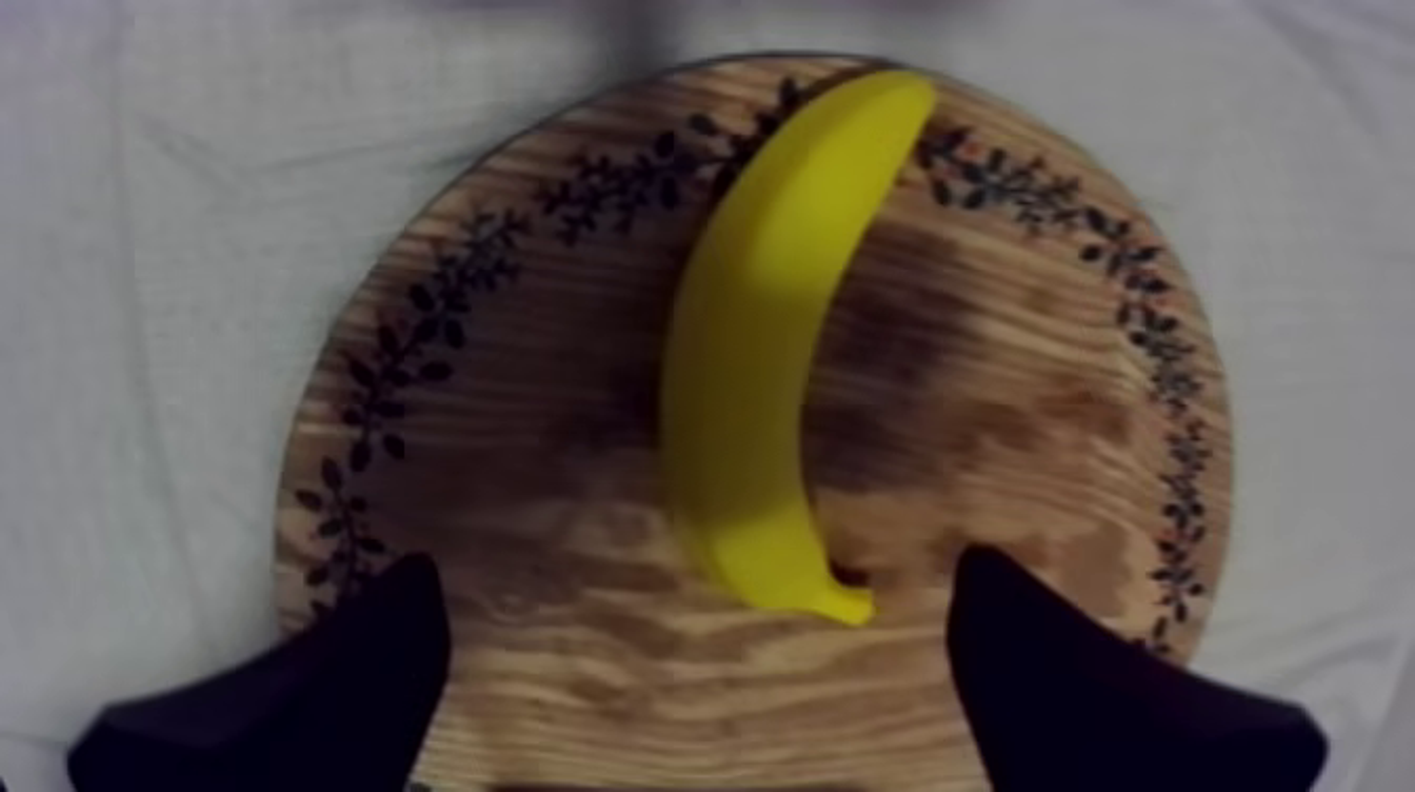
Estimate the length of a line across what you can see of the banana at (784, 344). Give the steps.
Physical size ≈ 12.2 cm
Endpoints: (754, 604), (813, 98)
Apparent size = √((813 - 754)² + (604 - 98)²) = 509 px
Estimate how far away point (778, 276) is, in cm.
17.2
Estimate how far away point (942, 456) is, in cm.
22.8
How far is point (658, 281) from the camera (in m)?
0.198
